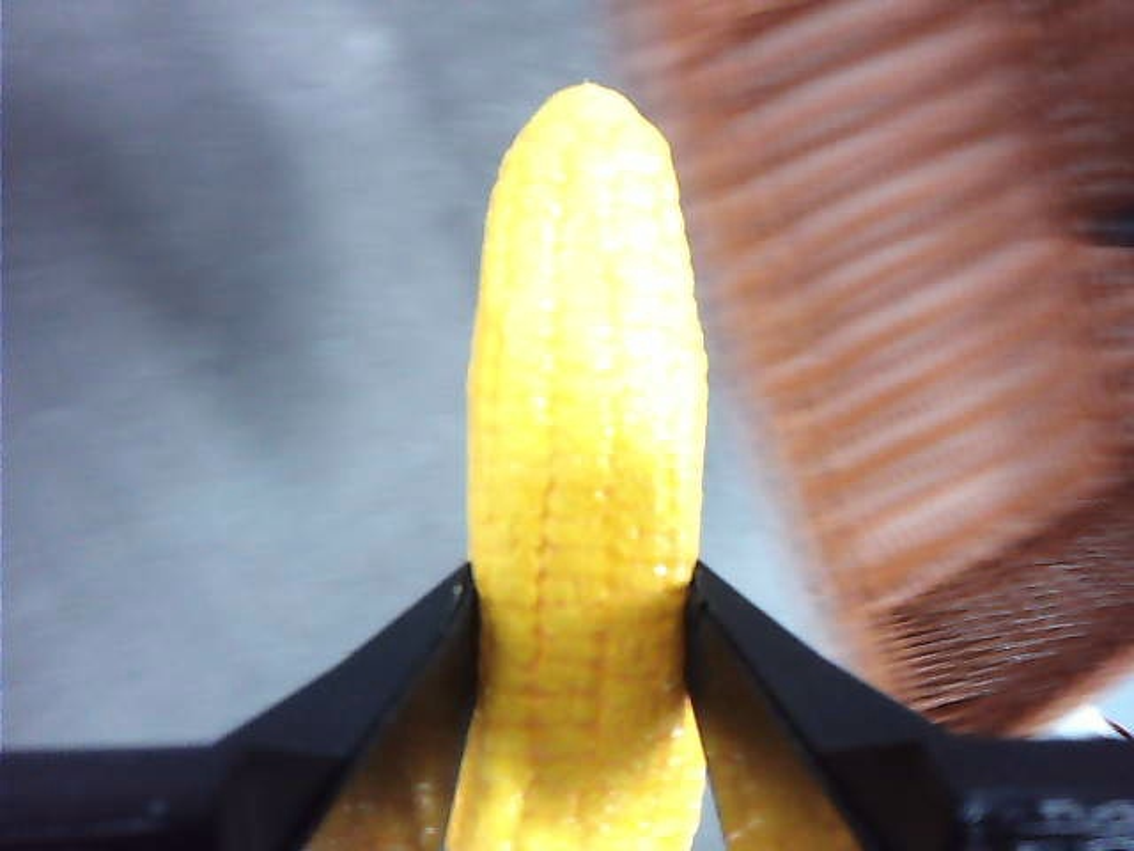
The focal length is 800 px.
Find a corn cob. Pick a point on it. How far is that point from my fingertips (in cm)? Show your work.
Where the fingertips would meet: pixel (580, 589), depth ≈ 13.3 cm
Corn cob: pixel (583, 428), depth ≈ 12.8 cm
Forward = object depth - fingertip depth = 12.8 - 13.3 = -0.5 cm
Right of the fingertips ≈ 0.1 cm
Down from the fingertips ≈ -2.7 cm
Distance = √(forward² + right² + down²) = √((-0.5)² + 0.1² + (-2.7)²) = 2.7 cm
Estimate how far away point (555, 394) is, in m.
0.13
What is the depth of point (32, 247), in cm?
32.0
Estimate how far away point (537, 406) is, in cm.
12.9
